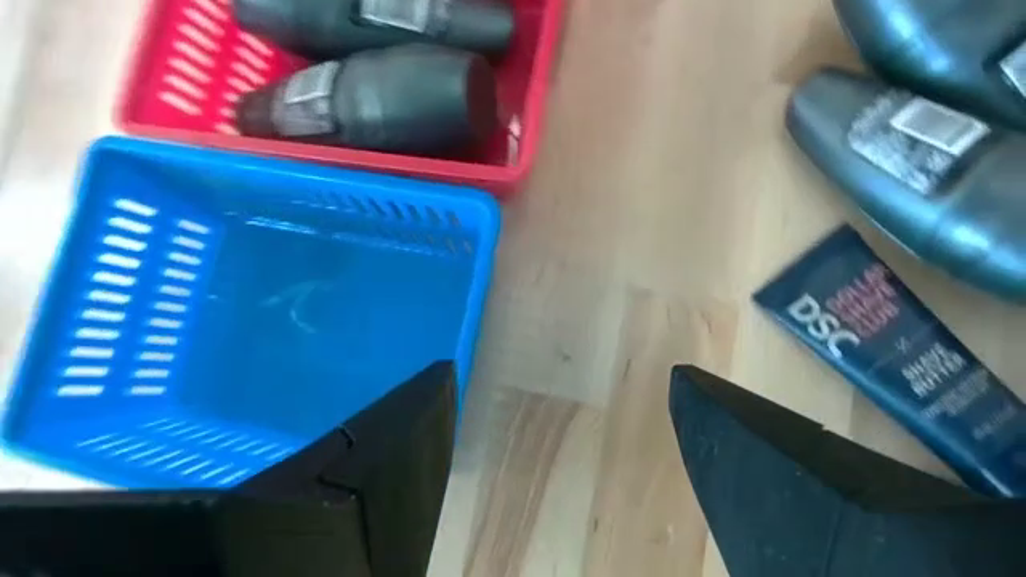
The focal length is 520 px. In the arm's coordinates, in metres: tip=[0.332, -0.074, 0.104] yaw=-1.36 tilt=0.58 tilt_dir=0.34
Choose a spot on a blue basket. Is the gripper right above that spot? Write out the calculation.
Blue basket: pixel (268, 282)
Where the gripper would land: (565, 398)
Error right in the image ≈ -0.130 m
Error up in the image ≈ 0.050 m
Image right, in the arm's axes = (cos(yaw), sin(yaw)) = (cos(-1.36), sin(-1.36)) = (0.209, -0.978)
Image up, in the arm's axes = (-sin(yaw), cos(yaw)) = (0.978, 0.209)
Move = error right × image right + error up × image up = -0.130 × (0.209, -0.978) + 0.050 × (0.978, 0.209) = (0.022, 0.138) m
Goal = tip + move = (0.332, -0.074) + (0.022, 0.138) = (0.354, 0.064) m
Distance to move = √(0.022² + 0.138²) = 0.140 m
Lined up (within 0.02 m)? 0.140 ≥ 0.02, so no
